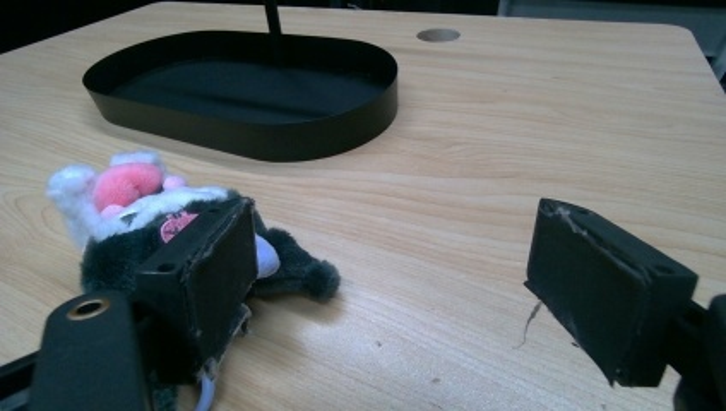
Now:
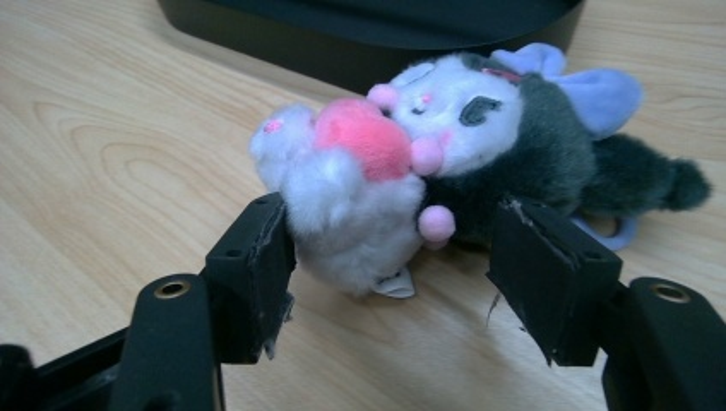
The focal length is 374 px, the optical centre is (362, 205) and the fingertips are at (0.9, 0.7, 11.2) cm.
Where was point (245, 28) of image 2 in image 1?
[165, 118]
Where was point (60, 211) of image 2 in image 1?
[5, 255]
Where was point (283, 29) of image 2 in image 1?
[192, 117]
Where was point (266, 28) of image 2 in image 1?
[180, 117]
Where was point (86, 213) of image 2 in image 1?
[28, 253]
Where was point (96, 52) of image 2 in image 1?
[40, 142]
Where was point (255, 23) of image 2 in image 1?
[172, 114]
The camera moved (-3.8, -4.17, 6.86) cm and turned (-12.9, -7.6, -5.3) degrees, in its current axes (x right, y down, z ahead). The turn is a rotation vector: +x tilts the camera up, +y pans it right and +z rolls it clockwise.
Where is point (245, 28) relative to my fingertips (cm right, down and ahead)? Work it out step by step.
Match in image 1: (165, 118)
Lens distortion: small, but there's too little parallax to triangulate reliably
Estimated depth ≈ 20.7 cm
Right of the camera = (x - centre x) · depth / focal length = (245 - 362) · 20.7 / 374 = -6.5 cm
Down from the camera = (y - centre y) · depth / focal length = (28 - 205) · 20.7 / 374 = -9.8 cm
From the fingertips = (right, down, depth) - fingertips = (-6.5, -9.8, 20.7) - (0.9, 0.7, 11.2) = (-7.4, -10.5, 9.5) cm
Would closing now pinch that exact spot? no
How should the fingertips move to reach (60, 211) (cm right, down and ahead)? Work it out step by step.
Match in image 1: (5, 255)
Lens distortion: small
With the camera's turn undone = (5, 255) rotated by (12.9, 7.6, 5.3) degrees = (89, 142)
Parallax in y = 142 - 211 = -69 px
Pixels from centre = 142 - 205 = -63 px
Depth = (focal length · move down - pixels from centre · move ahead) / parallax = (374 · (-4.17) - (-63) · 6.86) / (-69) = (-1559.58 - (-432.18)) / (-69) = -1127.4 / (-69) = 16.3 cm
Right of the camera ≈ -13.3 cm
Down from the camera ≈ 0.3 cm
From the fingertips = (right, down, depth) - fingertips = (-13.3, 0.3, 16.3) - (0.9, 0.7, 11.2) = (-14.2, -0.4, 5.1) cm
Would closing now pinch that exact spot? no
